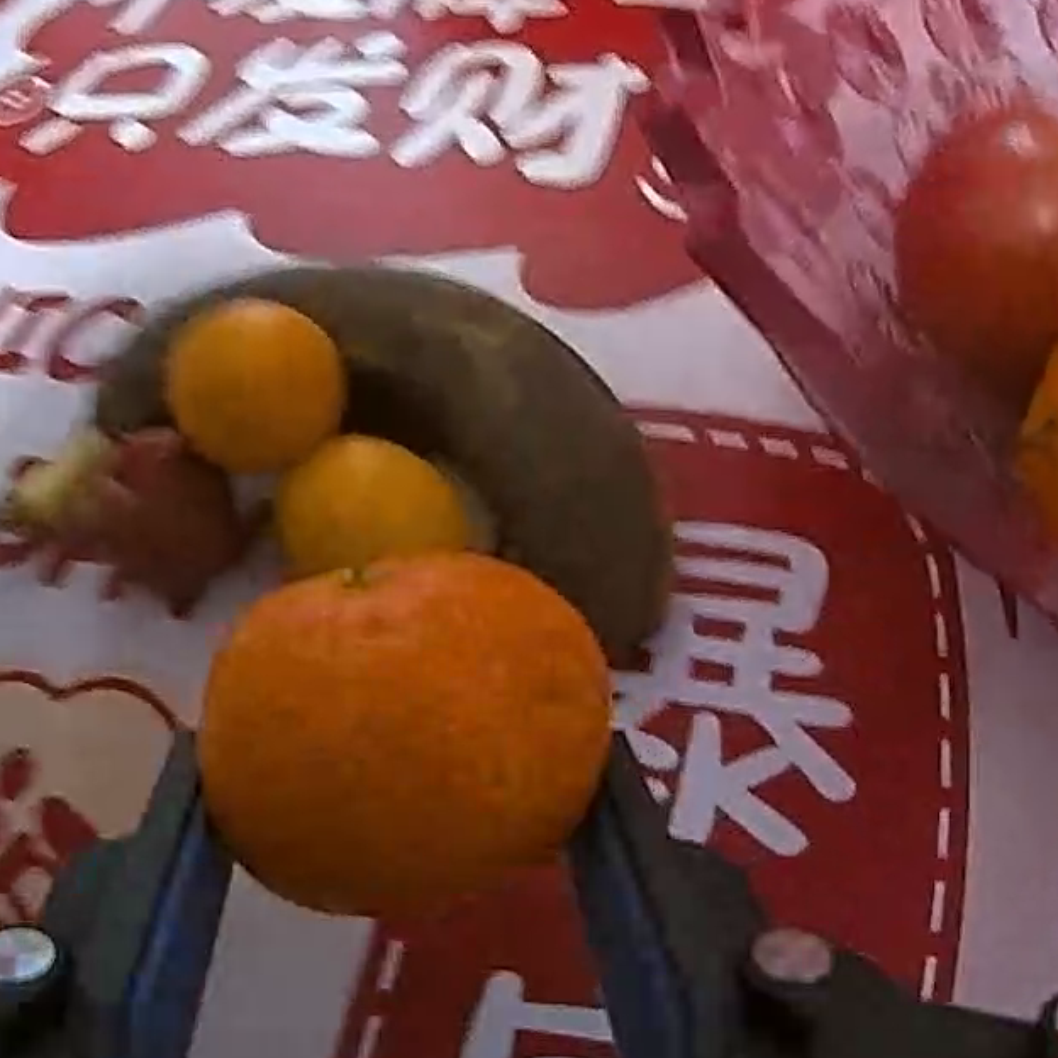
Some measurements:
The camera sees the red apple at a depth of 16 centimetres.
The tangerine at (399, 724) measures 4 centimetres across.
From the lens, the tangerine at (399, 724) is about 10 centimetres away.
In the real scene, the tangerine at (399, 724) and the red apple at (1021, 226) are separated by 15 centimetres, point to point.
